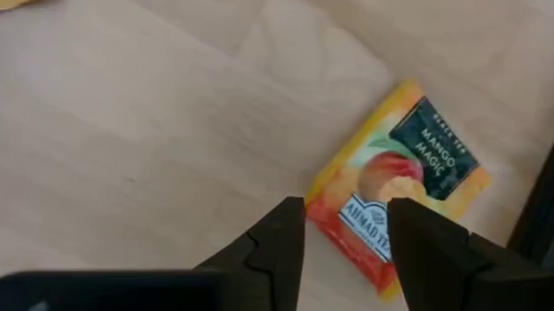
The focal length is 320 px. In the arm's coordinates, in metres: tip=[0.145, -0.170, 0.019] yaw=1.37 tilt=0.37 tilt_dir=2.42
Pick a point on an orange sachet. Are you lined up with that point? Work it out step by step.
Orange sachet: at (399, 184)
Spot straight below the gripper: (331, 194)
Error right in the image ≈ 0.028 m
Error up in the image ≈ 0.003 m
Image right, in the arm's axes = (cos(yaw), sin(yaw)) = (cos(1.37), sin(1.37)) = (0.199, 0.980)
Image up, in the arm's axes = (-sin(yaw), cos(yaw)) = (-0.980, 0.199)
Move = error right · image right + error up · image up = 0.028 · (0.199, 0.980) + 0.003 · (-0.980, 0.199) = (0.003, 0.028) m
New position = tip + move = (0.145, -0.170) + (0.003, 0.028) = (0.148, -0.142) m
Length of the move = √(0.003² + 0.028²) = 0.028 m
Lined up (within 0.02 m)? 0.028 ≥ 0.02, so no
